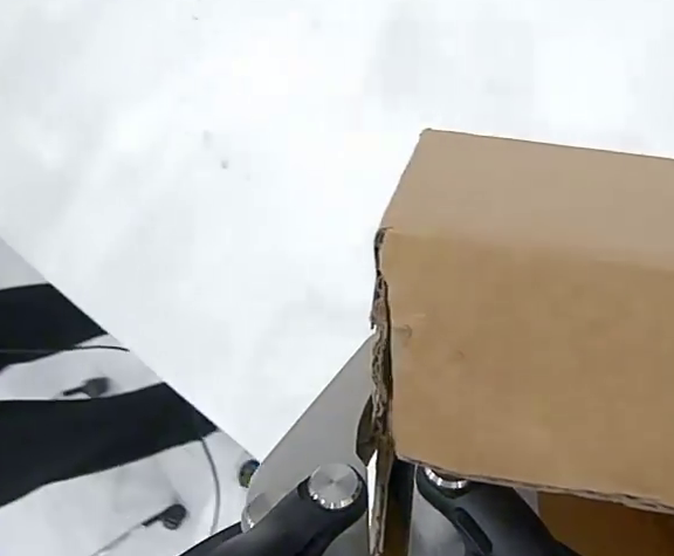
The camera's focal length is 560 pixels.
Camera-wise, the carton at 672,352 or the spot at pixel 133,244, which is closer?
The carton at 672,352
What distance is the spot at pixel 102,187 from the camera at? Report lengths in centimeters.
40.6 cm
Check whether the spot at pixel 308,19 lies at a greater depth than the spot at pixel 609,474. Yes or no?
Yes
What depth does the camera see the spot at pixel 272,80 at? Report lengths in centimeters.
31.7 cm
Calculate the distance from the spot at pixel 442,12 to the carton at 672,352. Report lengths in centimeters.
23.4 cm
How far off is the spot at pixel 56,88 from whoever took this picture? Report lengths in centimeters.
42.1 cm
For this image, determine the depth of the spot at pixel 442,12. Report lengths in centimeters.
26.0 cm
